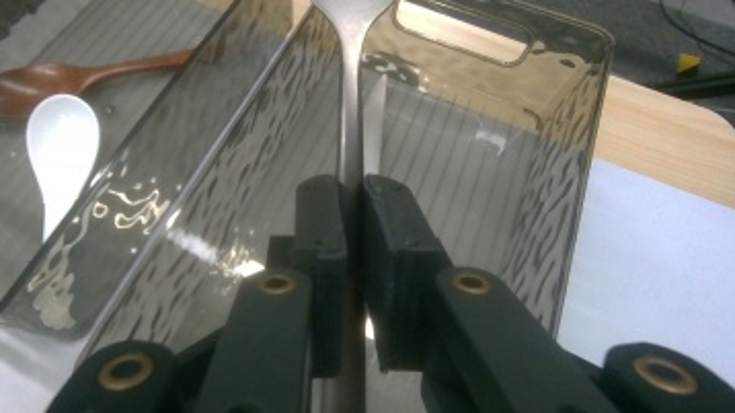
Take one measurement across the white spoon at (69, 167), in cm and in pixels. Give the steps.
Real span ~ 3.3 cm
Endpoints: (33, 167), (91, 167)
Span in pixels = 91 - 33 = 58 px
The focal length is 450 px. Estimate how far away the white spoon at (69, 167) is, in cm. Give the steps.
Distance from the camera = focal length * real span / span in pixels = 450 * 3.3 / 58 = 25.6 cm
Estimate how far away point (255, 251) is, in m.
0.26
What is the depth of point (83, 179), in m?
0.26
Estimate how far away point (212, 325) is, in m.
0.24
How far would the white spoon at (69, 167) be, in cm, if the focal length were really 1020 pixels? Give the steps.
Distance from the camera = focal length * real span / span in pixels = 1020 * 3.3 / 58 = 58.0 cm
